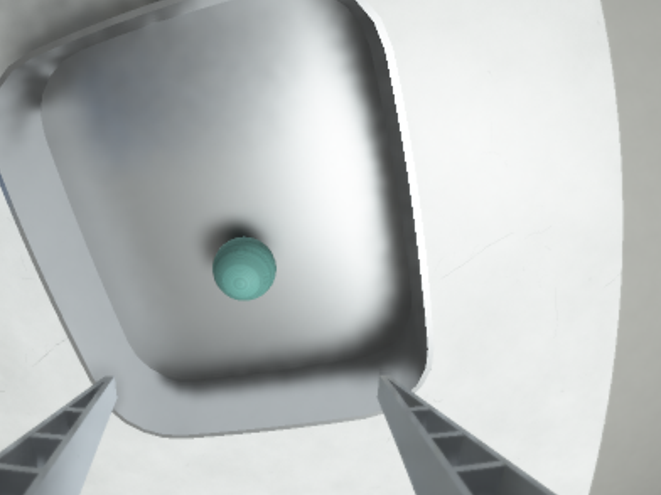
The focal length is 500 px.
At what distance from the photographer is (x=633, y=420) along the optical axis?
52.35 inches

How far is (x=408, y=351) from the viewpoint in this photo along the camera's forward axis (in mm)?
330

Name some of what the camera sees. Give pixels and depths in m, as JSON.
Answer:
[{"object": "ball", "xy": [243, 268], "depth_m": 0.286}, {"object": "bin", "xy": [209, 169], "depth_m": 0.299}]

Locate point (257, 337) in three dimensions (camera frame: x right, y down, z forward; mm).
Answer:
(-52, 65, 352)

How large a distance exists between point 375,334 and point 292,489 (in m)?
0.19

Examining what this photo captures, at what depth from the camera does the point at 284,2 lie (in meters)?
0.26

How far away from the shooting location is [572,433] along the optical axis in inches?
16.21

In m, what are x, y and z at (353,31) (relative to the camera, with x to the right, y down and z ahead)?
(0.016, -0.123, 0.268)

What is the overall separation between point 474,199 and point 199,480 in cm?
34.9

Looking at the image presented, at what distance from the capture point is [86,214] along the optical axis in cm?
30.7

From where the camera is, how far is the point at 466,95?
0.29 metres

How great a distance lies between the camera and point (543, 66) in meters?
0.28

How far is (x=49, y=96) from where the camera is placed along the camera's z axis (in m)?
0.27
